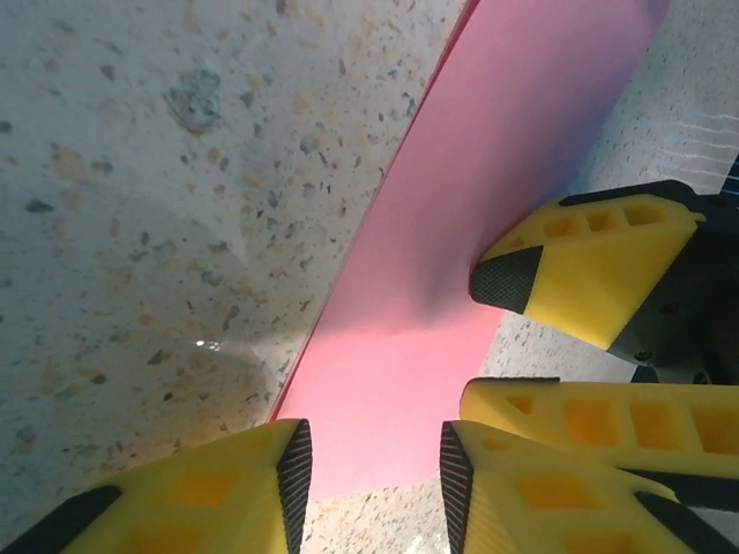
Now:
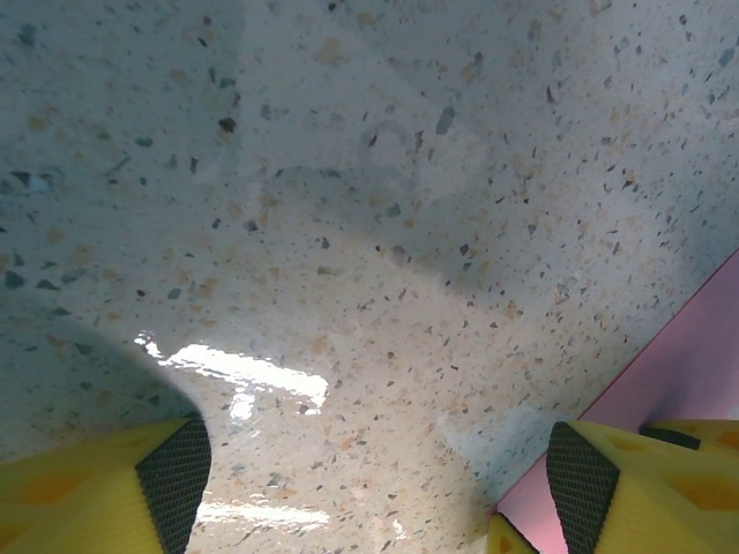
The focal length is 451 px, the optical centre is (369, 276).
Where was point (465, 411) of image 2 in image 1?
[101, 379]
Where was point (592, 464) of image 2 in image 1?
on the gripper
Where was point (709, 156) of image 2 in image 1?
out of view
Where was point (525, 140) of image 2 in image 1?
out of view
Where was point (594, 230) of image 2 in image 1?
out of view
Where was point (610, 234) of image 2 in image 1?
out of view
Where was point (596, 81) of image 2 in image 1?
out of view
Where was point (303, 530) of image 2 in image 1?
out of view
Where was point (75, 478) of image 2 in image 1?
on the gripper
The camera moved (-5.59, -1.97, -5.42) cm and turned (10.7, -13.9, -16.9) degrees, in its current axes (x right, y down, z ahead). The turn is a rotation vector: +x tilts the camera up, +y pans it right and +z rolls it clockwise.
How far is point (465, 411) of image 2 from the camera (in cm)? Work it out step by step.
Same point in image 1: (101, 379)
Lens distortion: small
With the camera's turn undone = (101, 379) rotated by (-10.7, 13.9, 16.9) degrees = (196, 391)
Parallax in x = 196 - 465 = -269 px
Pixels from centre = 196 - 369 = -173 px
Depth = (focal length * move right - pixels from centre * move ahead) / parallax = (451 * (-5.59) - (-173) * (-5.42)) / (-269) = (-2521.09 - 937.66) / (-269) = -3458.75 / (-269) = 12.9 cm
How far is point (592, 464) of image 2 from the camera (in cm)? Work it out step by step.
Same point in image 1: it moves with the camera, so can't triangulate
Depth ≈ 7.6 cm
